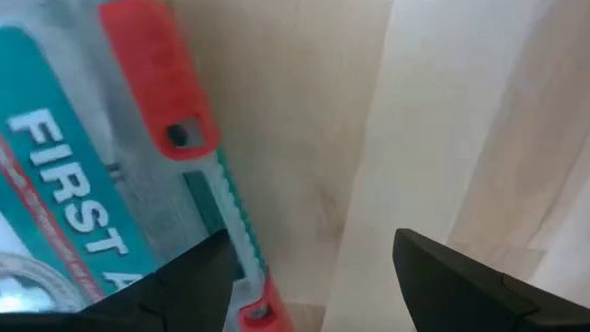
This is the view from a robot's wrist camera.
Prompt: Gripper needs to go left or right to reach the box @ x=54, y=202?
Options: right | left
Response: left

